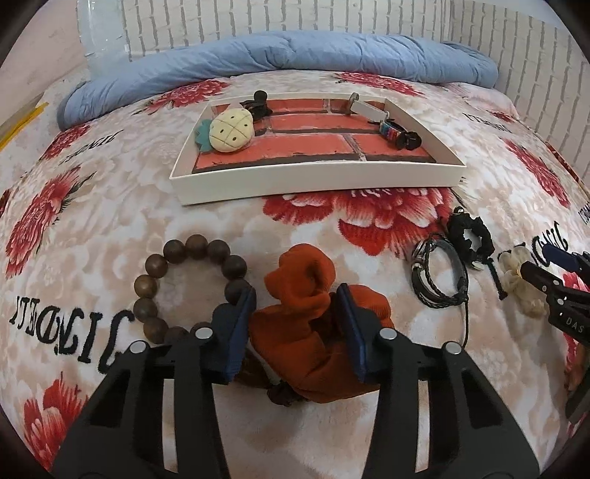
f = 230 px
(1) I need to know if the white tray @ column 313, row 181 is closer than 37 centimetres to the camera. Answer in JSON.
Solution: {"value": true}
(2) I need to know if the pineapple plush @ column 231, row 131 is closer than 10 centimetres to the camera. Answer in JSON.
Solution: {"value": false}
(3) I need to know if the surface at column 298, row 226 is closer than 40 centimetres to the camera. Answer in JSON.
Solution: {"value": true}
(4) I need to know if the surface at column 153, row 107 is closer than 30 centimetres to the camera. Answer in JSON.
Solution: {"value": false}
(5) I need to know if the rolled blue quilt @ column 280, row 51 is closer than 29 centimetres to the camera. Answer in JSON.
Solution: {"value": false}
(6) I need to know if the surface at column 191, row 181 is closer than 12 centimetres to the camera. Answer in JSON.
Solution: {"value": false}
